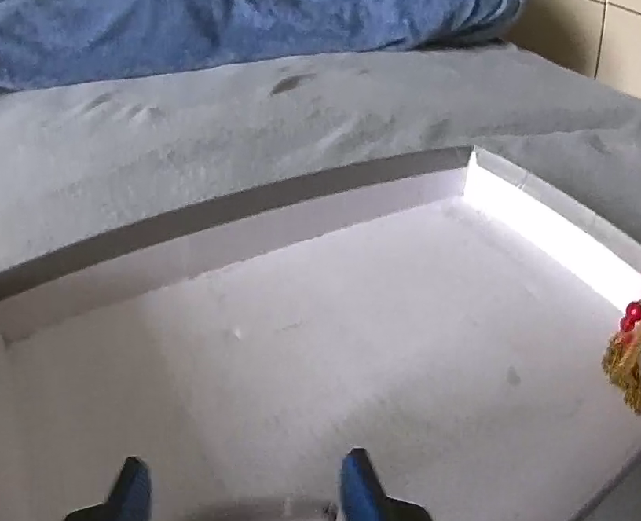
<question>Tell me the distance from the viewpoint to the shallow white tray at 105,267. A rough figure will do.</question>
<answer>Roughly 20cm from the viewpoint.</answer>
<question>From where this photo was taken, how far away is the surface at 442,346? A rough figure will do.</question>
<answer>Somewhere near 20cm.</answer>
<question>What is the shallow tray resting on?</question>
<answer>a grey cloth-covered surface</answer>
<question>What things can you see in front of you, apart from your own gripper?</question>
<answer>a shallow white tray, grey fabric, a blue cloth item, a red and gold object, tiles</answer>
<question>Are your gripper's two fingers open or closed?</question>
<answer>The two fingers are open, with a gap between them.</answer>
